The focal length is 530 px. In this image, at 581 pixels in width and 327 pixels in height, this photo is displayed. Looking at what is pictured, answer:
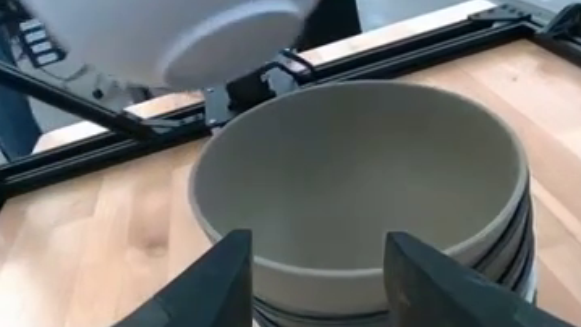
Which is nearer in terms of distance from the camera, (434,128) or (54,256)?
(434,128)

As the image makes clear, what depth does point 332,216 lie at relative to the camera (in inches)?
12.59

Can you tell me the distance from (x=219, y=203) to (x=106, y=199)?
0.40 meters

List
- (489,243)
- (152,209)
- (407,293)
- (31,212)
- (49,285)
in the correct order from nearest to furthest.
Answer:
1. (407,293)
2. (489,243)
3. (49,285)
4. (152,209)
5. (31,212)

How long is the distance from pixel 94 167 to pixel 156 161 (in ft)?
0.29

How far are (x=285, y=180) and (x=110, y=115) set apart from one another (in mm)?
433

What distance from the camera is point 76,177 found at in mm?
694

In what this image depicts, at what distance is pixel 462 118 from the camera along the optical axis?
275mm

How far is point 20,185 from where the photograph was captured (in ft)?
2.26

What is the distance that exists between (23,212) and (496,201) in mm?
583

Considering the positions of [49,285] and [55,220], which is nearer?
[49,285]

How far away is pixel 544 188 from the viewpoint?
44.7cm

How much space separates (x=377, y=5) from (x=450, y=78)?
3.04 m

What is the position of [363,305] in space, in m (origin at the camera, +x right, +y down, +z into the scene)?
(0.027, 0.054, 0.200)

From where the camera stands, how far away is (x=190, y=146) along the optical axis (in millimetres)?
687

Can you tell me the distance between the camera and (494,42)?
700 mm

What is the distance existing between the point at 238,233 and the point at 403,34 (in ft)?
2.47

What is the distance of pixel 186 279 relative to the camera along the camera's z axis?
3.17 inches

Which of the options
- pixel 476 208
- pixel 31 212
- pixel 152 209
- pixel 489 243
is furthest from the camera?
pixel 31 212

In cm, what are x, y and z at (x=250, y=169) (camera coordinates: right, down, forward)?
(-2.3, 0.3, 29.4)

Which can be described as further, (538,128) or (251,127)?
(538,128)

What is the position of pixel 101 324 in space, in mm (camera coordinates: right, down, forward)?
(-161, 137, 441)

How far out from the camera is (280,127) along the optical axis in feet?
0.99
